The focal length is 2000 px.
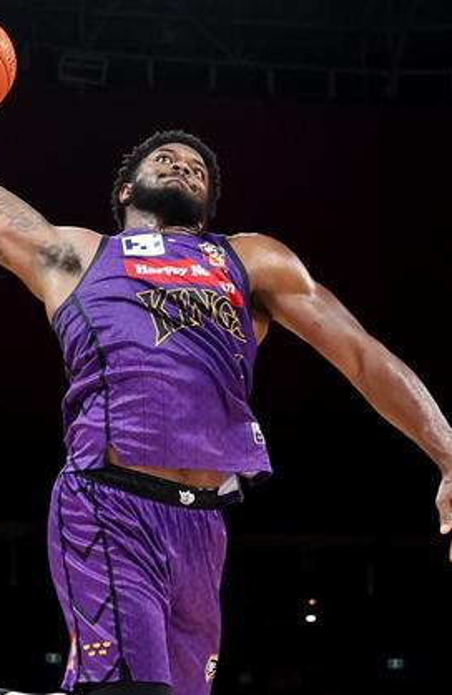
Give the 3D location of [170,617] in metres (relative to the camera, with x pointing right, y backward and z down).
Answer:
(-0.15, -5.53, 0.75)

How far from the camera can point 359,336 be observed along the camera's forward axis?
5725mm

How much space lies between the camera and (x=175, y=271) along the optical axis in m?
5.74

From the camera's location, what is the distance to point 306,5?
28.7 meters

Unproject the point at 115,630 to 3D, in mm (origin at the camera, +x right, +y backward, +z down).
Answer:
(-295, -5325, 756)

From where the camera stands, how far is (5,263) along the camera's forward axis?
600 centimetres

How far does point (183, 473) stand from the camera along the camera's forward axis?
5587mm

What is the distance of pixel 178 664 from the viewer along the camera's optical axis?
219 inches

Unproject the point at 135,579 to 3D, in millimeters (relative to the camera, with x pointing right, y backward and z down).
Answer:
(-243, -5373, 624)

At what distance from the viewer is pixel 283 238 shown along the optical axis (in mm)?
28236

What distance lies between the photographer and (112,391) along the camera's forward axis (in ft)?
18.2

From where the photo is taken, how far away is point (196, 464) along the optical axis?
18.2 feet
